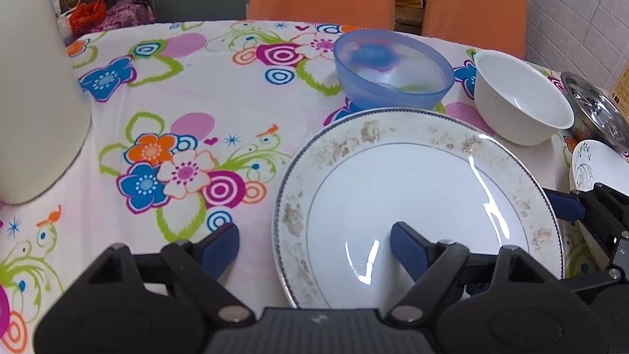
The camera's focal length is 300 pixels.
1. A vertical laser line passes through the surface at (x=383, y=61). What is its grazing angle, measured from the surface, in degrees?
approximately 32°
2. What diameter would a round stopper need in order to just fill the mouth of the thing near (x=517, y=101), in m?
approximately 0.102m
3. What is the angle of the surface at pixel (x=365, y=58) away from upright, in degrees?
approximately 25°
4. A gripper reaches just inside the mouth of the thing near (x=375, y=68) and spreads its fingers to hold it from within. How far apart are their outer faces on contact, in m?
approximately 0.091m
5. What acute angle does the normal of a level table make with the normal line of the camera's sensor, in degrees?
approximately 37°
